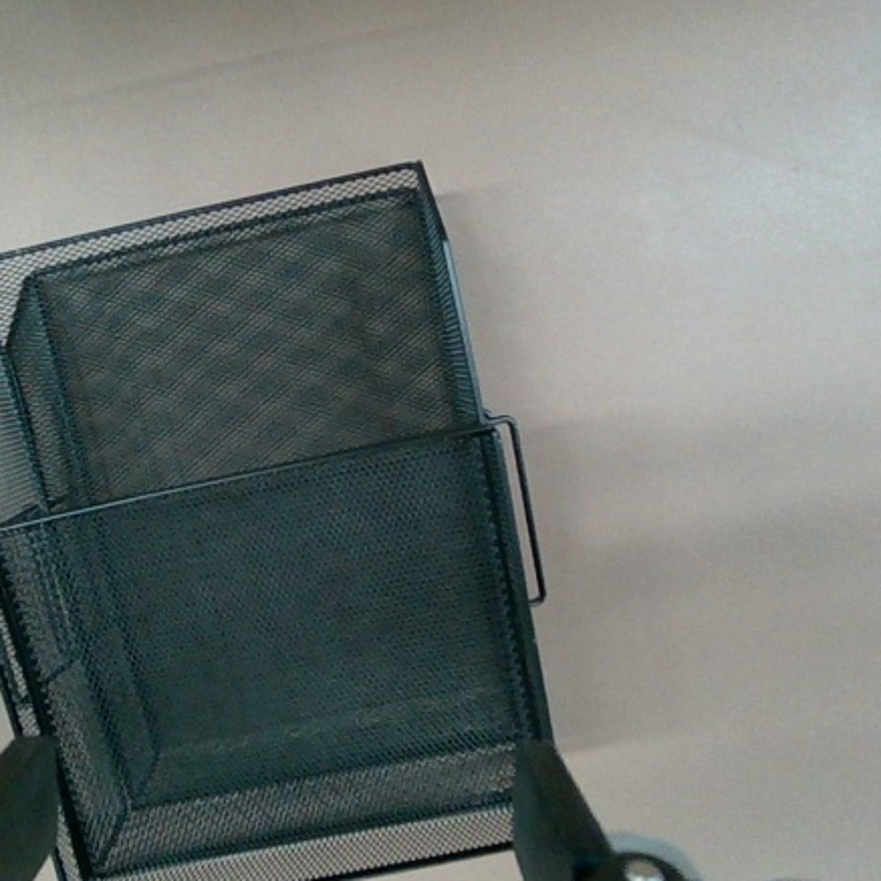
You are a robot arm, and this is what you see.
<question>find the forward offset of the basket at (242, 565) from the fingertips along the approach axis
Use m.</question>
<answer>0.335</answer>
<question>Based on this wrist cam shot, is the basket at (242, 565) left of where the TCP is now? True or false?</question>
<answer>True</answer>
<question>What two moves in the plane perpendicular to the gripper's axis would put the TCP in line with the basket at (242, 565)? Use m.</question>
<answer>left 0.051, down 0.036</answer>
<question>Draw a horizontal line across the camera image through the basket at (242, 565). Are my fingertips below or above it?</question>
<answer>Below</answer>
